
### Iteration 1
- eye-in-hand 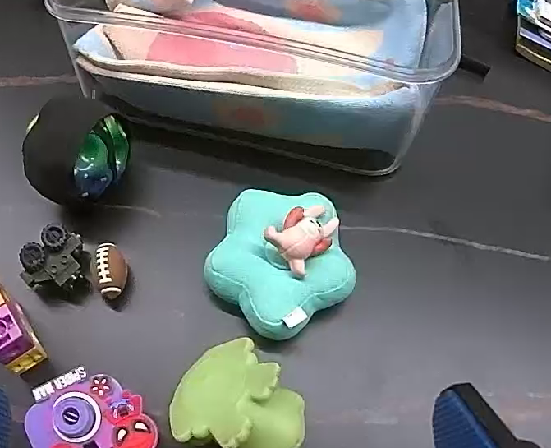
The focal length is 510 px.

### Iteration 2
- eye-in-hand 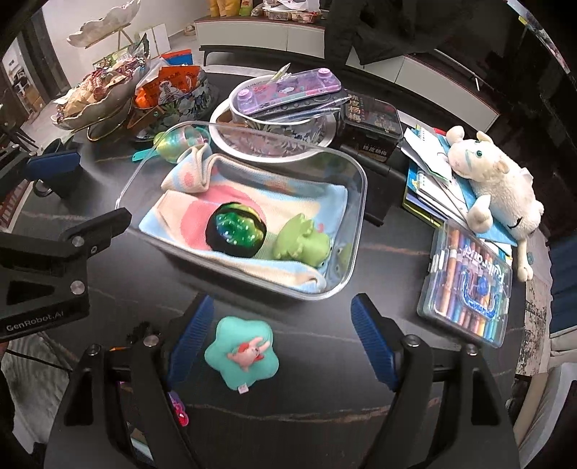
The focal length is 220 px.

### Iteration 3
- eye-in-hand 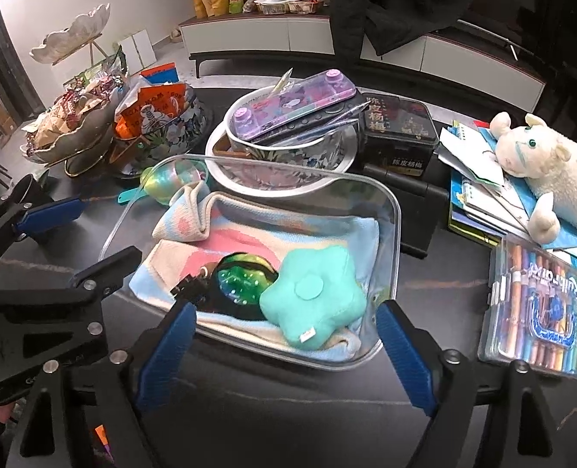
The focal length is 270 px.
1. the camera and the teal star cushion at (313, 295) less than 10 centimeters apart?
No.
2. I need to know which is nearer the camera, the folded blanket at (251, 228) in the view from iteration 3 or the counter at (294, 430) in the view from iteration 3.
I'd say the counter.
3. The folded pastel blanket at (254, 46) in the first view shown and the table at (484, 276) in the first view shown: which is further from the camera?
the folded pastel blanket
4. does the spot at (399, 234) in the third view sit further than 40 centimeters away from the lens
No.
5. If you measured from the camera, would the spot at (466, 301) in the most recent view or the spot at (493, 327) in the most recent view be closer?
The spot at (493, 327) in the most recent view is closer.
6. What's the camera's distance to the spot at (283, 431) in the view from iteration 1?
The spot at (283, 431) in the view from iteration 1 sits about 21.1 centimeters away.
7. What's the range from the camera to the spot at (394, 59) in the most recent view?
The depth is 97.5 centimeters.
